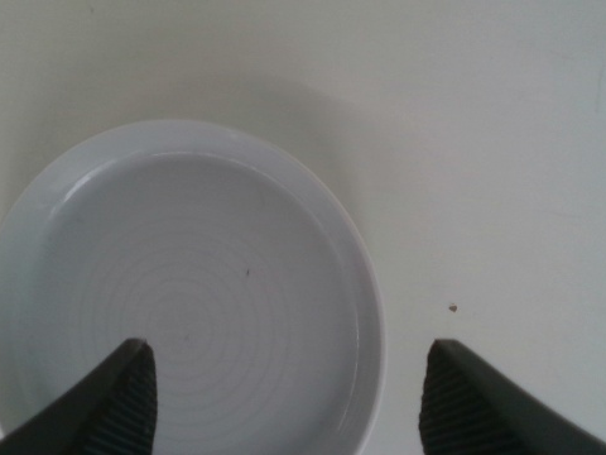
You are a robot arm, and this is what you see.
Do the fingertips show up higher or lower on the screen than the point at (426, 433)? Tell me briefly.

In the picture, the fingertips appear higher than the point at (426, 433).

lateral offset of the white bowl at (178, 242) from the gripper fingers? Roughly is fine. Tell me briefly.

4 centimeters left, approximately.

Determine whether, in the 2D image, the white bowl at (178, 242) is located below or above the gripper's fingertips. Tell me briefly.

In the 2D image, the white bowl at (178, 242) is above the gripper's fingertips.

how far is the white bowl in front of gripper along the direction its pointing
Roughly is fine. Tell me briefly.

13 centimeters in the pointing direction.

